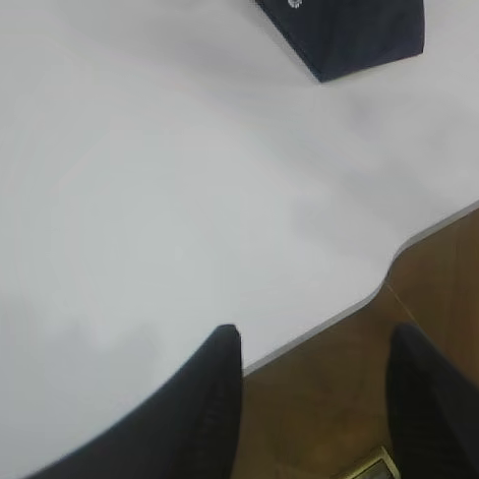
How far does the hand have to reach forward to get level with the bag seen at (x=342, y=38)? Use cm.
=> 42.2 centimetres
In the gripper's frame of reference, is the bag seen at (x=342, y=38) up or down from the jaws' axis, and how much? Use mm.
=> 73 millimetres up
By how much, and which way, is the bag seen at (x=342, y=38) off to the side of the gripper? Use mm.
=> 31 millimetres to the right
